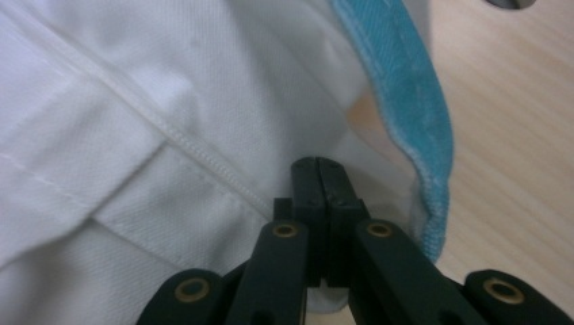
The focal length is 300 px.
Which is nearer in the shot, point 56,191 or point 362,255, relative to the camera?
point 362,255

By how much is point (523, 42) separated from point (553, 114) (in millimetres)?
56

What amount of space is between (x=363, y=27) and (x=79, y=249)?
163mm

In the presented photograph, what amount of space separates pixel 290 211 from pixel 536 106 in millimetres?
196

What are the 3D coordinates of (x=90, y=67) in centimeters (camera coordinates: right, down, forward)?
(-10.7, -5.2, 15.9)

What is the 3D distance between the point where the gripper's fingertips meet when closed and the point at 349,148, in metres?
0.058

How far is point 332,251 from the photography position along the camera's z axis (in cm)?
7.7

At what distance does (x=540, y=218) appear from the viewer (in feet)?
0.539

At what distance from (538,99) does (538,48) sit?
4.2cm

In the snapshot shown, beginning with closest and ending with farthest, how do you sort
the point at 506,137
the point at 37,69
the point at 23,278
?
the point at 23,278 → the point at 37,69 → the point at 506,137

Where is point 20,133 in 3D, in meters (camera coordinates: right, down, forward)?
(-0.129, -0.014, 0.142)

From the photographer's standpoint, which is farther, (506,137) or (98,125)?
(506,137)

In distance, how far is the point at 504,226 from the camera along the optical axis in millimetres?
162

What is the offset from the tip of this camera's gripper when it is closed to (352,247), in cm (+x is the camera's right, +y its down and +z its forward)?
(0.7, 1.4, -4.1)

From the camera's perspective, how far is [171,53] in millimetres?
152

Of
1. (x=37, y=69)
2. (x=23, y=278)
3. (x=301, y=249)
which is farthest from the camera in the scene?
(x=37, y=69)

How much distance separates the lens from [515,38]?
0.204 metres

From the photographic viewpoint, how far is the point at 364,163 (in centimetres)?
16.3

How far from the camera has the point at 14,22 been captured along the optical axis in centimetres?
15.1

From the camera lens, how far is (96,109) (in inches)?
5.99

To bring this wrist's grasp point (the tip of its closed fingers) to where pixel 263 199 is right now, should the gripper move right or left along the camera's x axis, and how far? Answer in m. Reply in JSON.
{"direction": "left", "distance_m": 0.019}

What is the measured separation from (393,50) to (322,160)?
0.066 metres

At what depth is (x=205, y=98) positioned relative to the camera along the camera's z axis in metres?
0.147

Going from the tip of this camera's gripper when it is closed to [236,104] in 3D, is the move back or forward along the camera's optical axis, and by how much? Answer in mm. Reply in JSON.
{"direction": "forward", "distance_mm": 31}

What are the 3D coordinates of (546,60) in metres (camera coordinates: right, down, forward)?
(0.177, -0.069, 0.199)

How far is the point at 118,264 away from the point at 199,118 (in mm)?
76

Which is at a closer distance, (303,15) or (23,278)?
(23,278)
